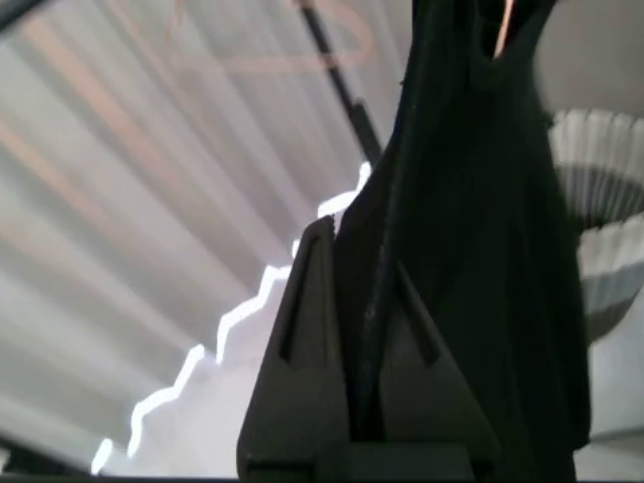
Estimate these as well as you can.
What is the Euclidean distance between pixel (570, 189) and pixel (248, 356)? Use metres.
1.014 m

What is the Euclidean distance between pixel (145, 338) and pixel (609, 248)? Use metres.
1.210 m

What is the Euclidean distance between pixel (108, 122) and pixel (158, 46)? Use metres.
0.220 m

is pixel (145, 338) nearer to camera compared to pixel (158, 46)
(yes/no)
No

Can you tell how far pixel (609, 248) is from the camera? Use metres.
0.729 m

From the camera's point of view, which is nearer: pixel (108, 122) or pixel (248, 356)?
Pixel (108, 122)

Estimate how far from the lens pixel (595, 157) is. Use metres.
0.936 m

